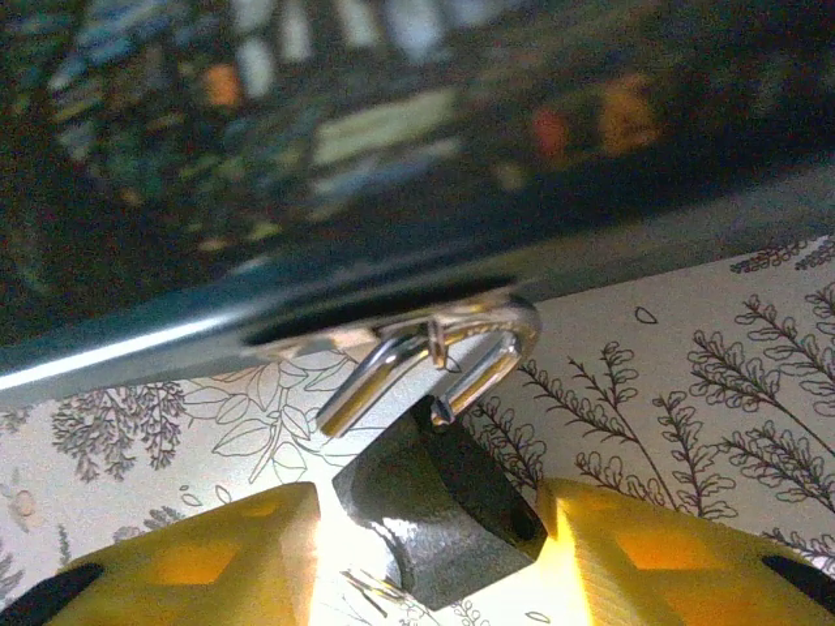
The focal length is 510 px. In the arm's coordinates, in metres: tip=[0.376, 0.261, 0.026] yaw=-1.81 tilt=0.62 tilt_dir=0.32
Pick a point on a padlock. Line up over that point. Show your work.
Padlock: at (441, 507)
Where the gripper would land: (427, 506)
Gap right in the image ≈ 0.004 m
Gap up in the image ≈ 0.001 m
Image right, in the arm's axes = (cos(yaw), sin(yaw)) = (cos(-1.81), sin(-1.81)) = (-0.237, -0.972)
Image up, in the arm's axes = (-sin(yaw), cos(yaw)) = (0.972, -0.237)
Move = gap right × image right + gap up × image up = 0.004 × (-0.237, -0.972) + 0.001 × (0.972, -0.237) = (0.000, -0.004) m
Goal = tip + move = (0.376, 0.261) + (0.000, -0.004) = (0.376, 0.257) m
Distance to move = √(0.000² + (-0.004)²) = 0.004 m
Lined up before moving (within 0.02 m)? 0.004 < 0.02, so yes
